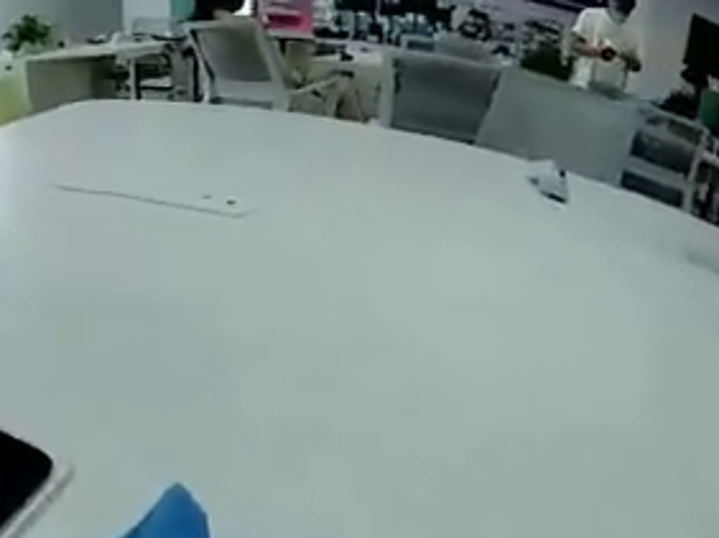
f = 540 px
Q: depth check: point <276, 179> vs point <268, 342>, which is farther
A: point <276, 179>
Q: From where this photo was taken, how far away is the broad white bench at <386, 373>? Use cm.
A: 36.0
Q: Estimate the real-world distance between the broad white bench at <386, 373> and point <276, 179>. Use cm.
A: 42.0
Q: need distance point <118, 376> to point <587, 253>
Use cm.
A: 56.3
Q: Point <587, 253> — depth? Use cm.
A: 64.2
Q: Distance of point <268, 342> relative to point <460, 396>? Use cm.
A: 13.7
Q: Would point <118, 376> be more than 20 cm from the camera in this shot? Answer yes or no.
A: Yes
